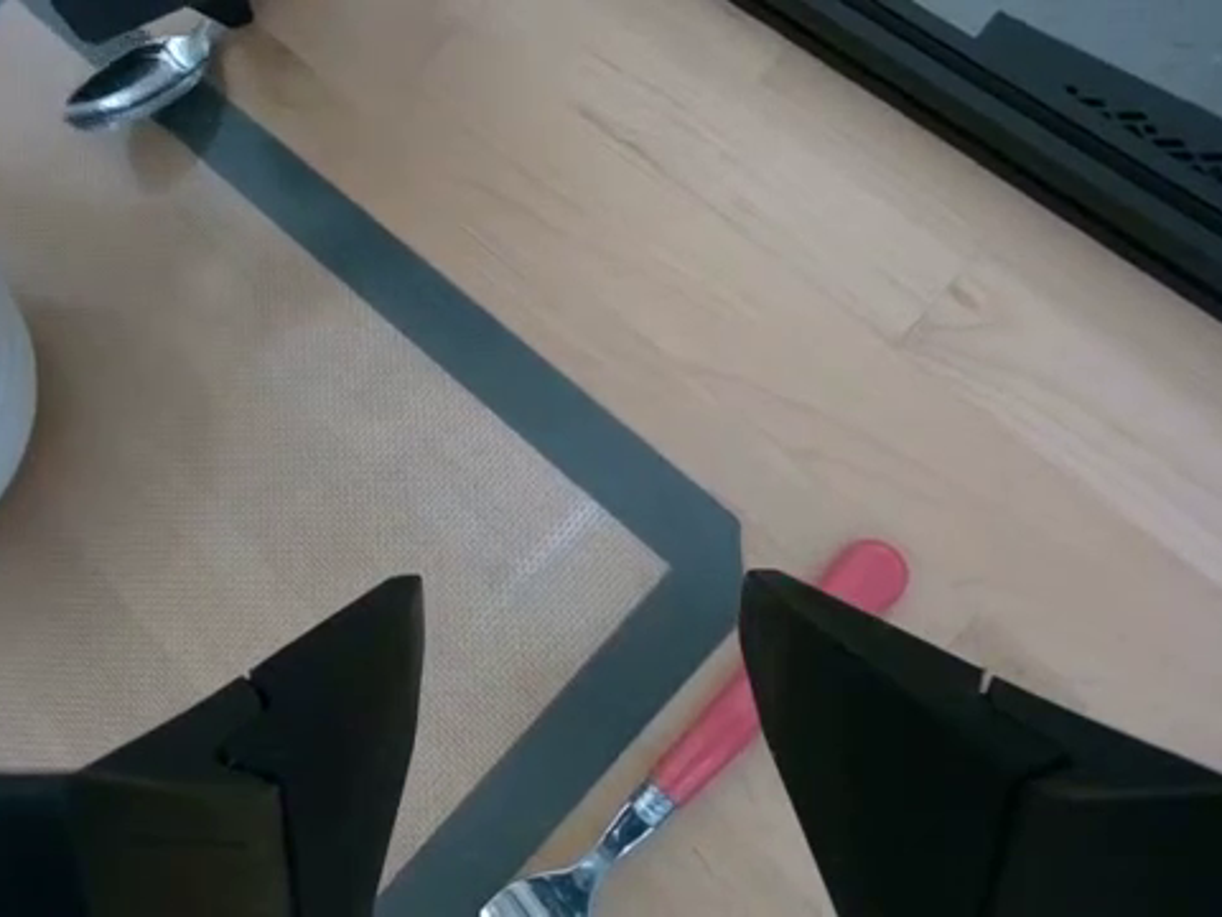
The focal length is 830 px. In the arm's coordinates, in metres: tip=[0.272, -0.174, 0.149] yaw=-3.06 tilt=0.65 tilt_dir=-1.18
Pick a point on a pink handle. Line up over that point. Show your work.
Pink handle: pixel (866, 574)
Going straight down, the gripper lands at: (646, 649)
Offset right in the picture ≈ 0.065 m
Offset up in the picture ≈ 0.021 m
Picture right, in the arm's axes = (cos(yaw), sin(yaw)) = (cos(-3.06), sin(-3.06)) = (-0.997, -0.082)
Picture up, in the arm's axes = (-sin(yaw), cos(yaw)) = (0.082, -0.997)
Move = offset right * picture right + offset up * picture up = 0.065 * (-0.997, -0.082) + 0.021 * (0.082, -0.997) = (-0.063, -0.026) m
Target = tip + move = (0.272, -0.174) + (-0.063, -0.026) = (0.209, -0.200) m
Distance to move = sqrt((-0.063)^2 + (-0.026)^2) = 0.068 m
Lined up before moving (within 0.02 m)? 0.068 >= 0.02, so no
